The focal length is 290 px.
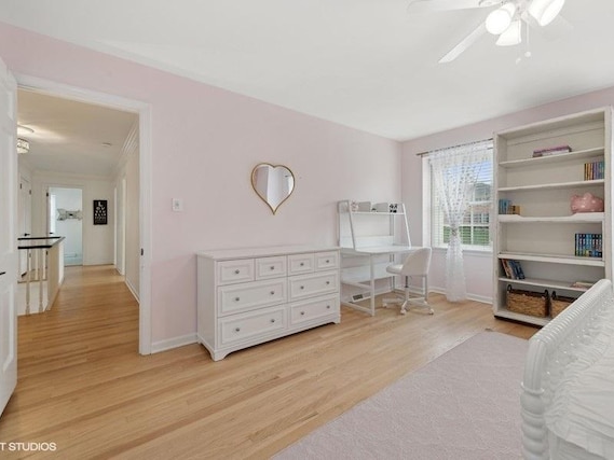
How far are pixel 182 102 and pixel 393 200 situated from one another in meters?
3.41

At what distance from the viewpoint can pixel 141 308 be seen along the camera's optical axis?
2.54m

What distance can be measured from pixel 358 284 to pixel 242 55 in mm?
2740

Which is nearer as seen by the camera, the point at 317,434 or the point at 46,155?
the point at 317,434

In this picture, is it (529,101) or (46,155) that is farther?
(46,155)

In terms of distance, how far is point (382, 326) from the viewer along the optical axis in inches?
123

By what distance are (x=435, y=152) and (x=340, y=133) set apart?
152cm

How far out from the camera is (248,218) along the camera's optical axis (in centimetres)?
313

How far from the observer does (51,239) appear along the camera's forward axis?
5.02m

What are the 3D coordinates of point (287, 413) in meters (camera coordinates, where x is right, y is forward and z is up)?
(-0.11, 1.73, -1.08)

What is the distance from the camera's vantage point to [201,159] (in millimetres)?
2800

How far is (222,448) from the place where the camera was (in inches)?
57.6

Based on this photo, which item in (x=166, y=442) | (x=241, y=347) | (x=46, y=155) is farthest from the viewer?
(x=46, y=155)

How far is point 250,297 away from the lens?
2.58m

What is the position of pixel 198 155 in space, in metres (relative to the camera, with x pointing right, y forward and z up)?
(-1.03, 2.78, 0.70)

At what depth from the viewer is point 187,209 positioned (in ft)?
8.96

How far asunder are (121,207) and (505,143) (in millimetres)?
6708

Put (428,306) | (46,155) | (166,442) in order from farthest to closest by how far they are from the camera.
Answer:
(46,155)
(428,306)
(166,442)

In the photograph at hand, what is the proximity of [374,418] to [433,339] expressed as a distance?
4.53 feet

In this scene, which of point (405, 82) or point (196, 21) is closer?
point (196, 21)

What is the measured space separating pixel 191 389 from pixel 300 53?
8.63ft

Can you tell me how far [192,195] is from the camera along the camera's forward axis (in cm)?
276

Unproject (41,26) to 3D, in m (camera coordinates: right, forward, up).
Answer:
(-1.82, 2.03, 1.40)
